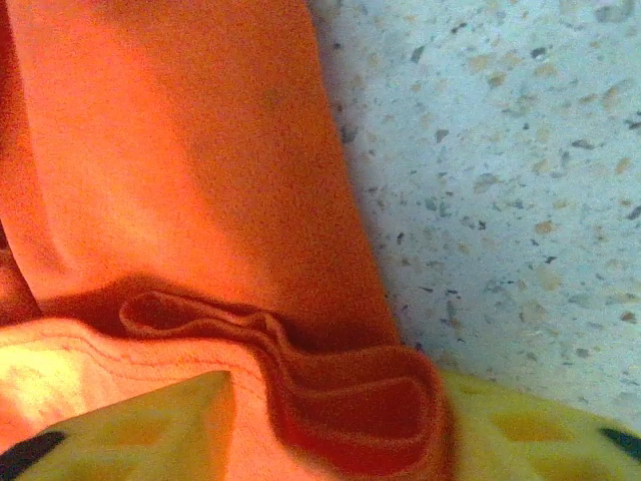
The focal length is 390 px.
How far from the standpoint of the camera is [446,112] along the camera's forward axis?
73mm

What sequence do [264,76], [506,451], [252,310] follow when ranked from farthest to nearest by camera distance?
1. [252,310]
2. [264,76]
3. [506,451]

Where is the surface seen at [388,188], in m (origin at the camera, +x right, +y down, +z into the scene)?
(0.014, -0.012, 0.084)

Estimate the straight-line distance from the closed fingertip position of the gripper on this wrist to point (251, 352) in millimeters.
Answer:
21

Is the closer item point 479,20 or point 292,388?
point 479,20

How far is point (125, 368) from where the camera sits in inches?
4.38

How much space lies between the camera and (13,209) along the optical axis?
11.3 centimetres

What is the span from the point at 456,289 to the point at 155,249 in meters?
0.074

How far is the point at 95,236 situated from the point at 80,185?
1.5 cm

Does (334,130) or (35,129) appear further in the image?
(35,129)

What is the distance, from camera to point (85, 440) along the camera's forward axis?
6.2cm

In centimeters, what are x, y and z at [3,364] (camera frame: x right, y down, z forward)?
(-11.8, 4.4, 14.4)

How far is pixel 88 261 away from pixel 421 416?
0.099m

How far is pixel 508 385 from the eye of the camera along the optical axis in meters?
0.084

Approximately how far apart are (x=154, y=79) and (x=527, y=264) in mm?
87

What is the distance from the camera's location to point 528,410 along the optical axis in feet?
0.232

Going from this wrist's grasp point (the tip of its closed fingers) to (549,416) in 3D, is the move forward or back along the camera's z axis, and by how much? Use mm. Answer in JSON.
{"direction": "back", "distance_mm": 25}

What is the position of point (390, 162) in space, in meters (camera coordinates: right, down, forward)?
(0.014, -0.017, 0.082)

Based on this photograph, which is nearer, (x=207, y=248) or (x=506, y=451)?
(x=506, y=451)

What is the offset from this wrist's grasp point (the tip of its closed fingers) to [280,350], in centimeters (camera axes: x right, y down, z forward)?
(-1.1, -0.9, 0.2)

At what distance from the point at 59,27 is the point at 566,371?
0.442ft

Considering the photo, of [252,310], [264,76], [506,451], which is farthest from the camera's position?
[252,310]

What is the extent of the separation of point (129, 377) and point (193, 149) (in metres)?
0.071

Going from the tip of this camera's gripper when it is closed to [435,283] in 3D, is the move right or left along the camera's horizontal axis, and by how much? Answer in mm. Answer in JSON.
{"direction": "right", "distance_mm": 23}

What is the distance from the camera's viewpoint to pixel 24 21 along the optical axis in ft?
0.310

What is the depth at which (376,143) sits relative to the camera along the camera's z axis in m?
0.082

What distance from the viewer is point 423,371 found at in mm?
83
